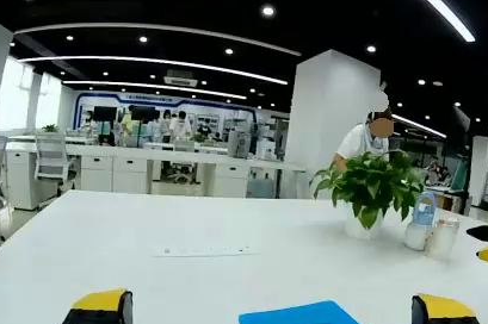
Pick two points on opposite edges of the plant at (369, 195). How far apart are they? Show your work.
Actual size ≈ 20.7 cm
Edge pixels: (356, 157), (377, 217)
Size in the image = √((377 - 356)² + (217 - 157)²) = 64 px
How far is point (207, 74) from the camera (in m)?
4.684
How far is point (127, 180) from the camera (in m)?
2.216
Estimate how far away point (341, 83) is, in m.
2.928
